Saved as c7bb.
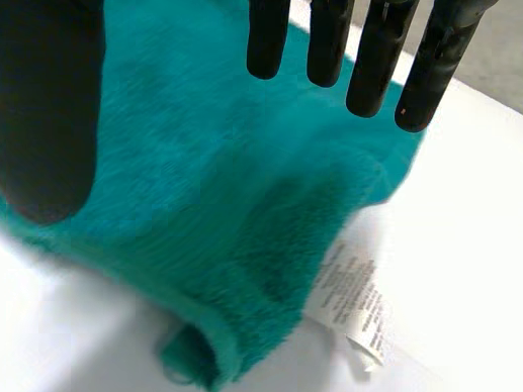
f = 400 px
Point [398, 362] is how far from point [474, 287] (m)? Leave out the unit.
0.081

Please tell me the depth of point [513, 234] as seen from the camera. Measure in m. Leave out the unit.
0.279

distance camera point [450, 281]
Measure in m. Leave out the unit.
0.222

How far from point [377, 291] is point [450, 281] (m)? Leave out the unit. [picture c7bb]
0.053

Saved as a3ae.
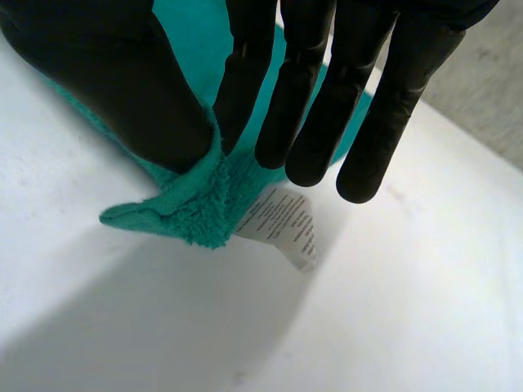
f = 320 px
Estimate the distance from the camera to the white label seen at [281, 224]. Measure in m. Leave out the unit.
0.192

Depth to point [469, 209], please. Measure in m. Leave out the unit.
0.318

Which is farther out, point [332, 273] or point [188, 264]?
point [332, 273]

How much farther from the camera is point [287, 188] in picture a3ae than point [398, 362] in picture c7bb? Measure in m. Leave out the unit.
0.035

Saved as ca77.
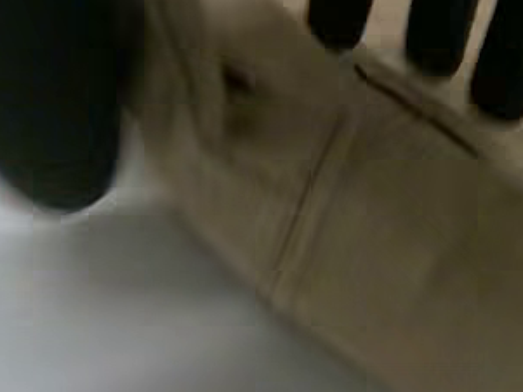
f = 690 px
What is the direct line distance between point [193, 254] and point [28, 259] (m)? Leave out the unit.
0.032

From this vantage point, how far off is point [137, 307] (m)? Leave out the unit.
0.137

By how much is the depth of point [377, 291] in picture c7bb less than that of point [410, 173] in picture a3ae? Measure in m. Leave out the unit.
0.116

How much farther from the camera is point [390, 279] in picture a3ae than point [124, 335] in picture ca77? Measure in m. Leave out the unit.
0.069

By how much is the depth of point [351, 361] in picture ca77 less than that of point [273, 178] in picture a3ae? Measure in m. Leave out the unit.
0.075

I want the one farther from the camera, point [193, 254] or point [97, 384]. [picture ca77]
point [193, 254]

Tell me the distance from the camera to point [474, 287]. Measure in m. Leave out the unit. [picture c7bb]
0.226

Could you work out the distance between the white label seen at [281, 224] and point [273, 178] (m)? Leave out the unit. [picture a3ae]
0.034

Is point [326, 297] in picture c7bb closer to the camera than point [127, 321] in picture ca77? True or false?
false

